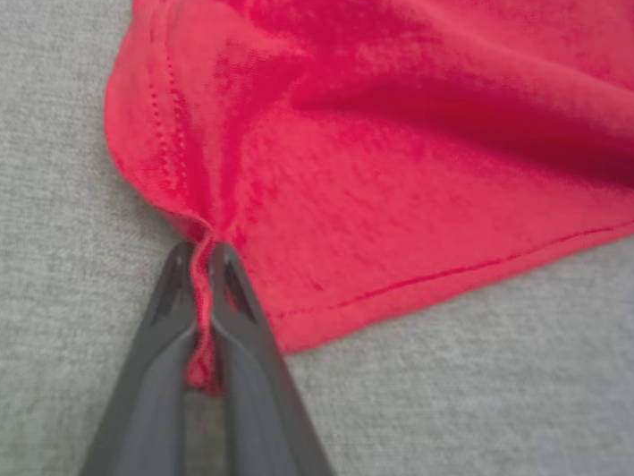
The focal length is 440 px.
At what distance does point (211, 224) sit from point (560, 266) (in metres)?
0.09

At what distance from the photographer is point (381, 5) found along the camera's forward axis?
122mm

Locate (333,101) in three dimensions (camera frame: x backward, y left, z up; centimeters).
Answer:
(-12.8, -0.4, 3.9)

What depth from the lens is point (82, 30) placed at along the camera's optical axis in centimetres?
12.1

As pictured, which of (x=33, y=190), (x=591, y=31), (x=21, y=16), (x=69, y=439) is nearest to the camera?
(x=69, y=439)

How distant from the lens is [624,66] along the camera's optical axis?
15.2 cm

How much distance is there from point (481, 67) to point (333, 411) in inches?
3.71

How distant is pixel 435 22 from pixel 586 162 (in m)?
0.06

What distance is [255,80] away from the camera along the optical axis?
0.376 ft

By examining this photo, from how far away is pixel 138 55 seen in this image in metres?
0.11

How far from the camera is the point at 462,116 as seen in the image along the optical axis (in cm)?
13.5

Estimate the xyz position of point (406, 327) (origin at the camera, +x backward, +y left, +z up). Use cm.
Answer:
(-10.4, -1.9, -2.0)

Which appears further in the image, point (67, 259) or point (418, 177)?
point (418, 177)

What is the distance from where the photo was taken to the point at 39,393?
70 mm

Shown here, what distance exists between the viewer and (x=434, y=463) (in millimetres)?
90

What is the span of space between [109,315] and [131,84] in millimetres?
60

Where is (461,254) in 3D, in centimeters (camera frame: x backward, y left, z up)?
(-11.8, -3.4, -0.4)

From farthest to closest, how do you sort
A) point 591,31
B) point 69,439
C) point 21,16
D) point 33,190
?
point 591,31 → point 21,16 → point 33,190 → point 69,439

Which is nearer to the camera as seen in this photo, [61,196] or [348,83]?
[61,196]

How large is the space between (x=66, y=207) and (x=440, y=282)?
88 mm

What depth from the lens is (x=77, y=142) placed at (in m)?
0.10

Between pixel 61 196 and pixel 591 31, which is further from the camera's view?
pixel 591 31

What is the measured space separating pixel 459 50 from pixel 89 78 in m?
0.10
